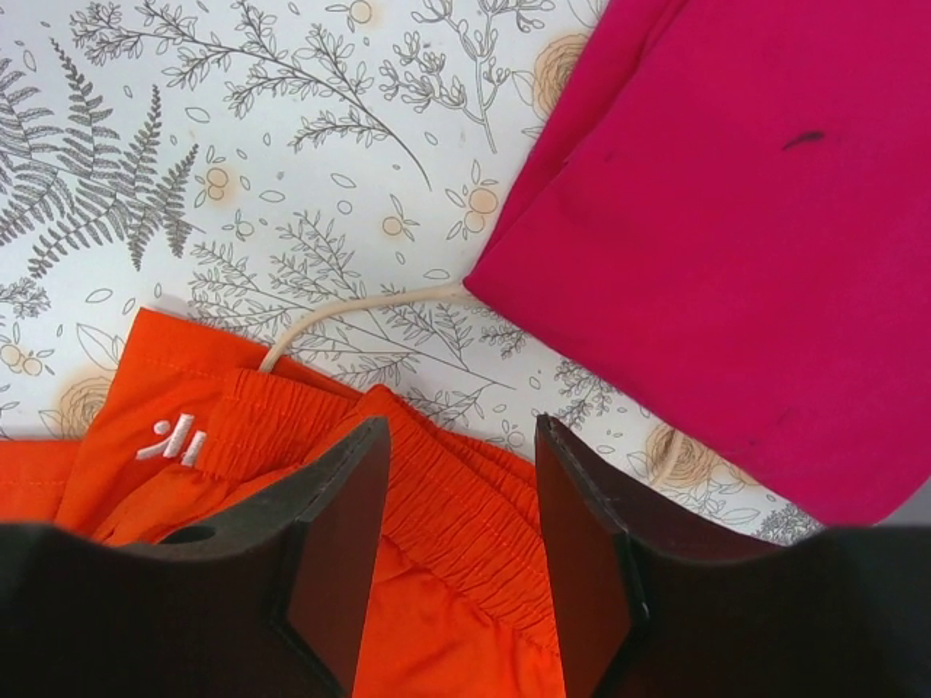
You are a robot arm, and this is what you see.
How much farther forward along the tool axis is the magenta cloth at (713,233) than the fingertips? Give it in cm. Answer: 12 cm
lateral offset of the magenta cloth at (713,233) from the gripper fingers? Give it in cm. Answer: Right by 11 cm
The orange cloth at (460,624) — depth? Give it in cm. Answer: 26 cm
